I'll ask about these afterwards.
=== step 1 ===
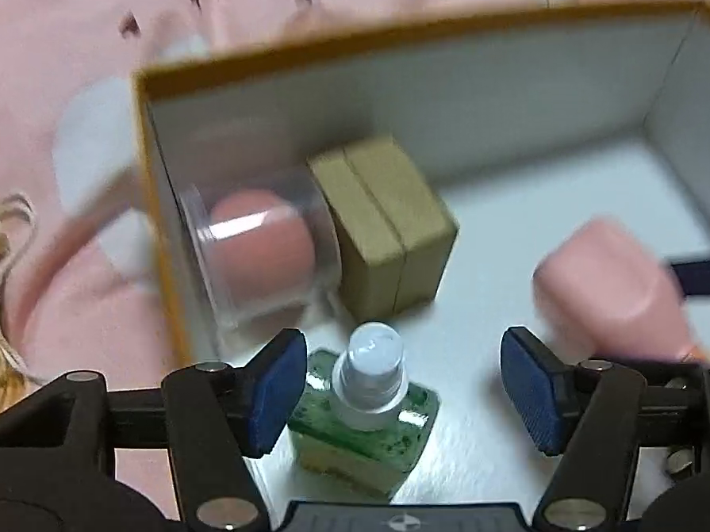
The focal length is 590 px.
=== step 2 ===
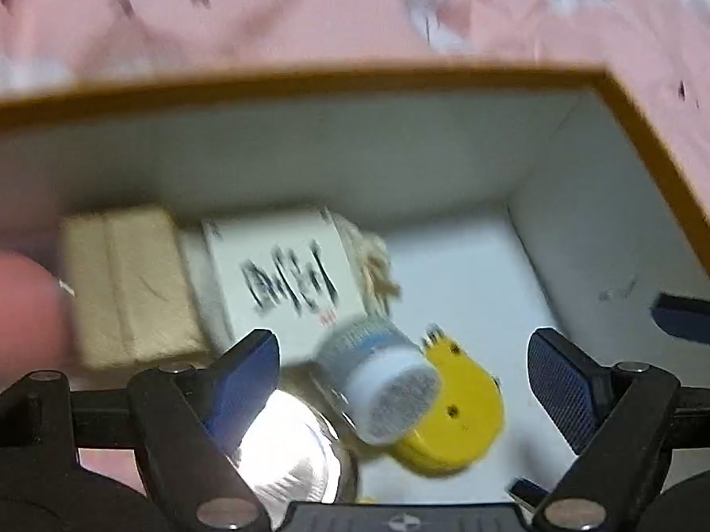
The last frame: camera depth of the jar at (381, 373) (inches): 8
